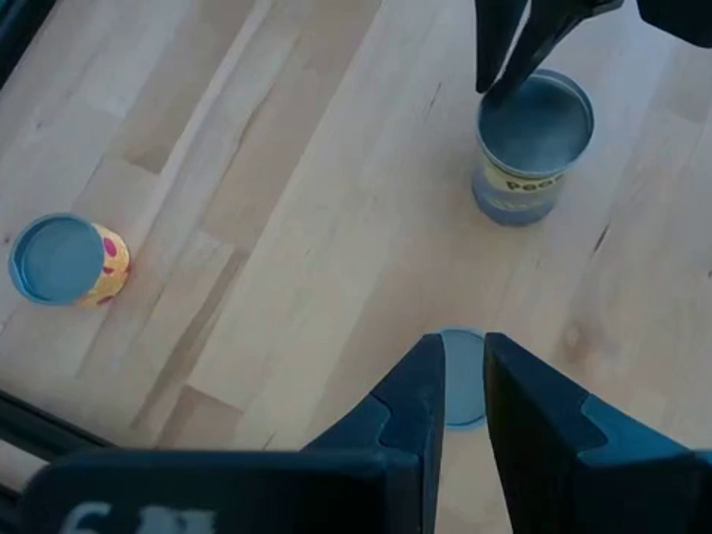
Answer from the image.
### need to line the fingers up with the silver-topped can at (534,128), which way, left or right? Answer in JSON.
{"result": "right"}

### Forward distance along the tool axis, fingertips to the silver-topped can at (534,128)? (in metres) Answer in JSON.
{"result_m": 0.196}

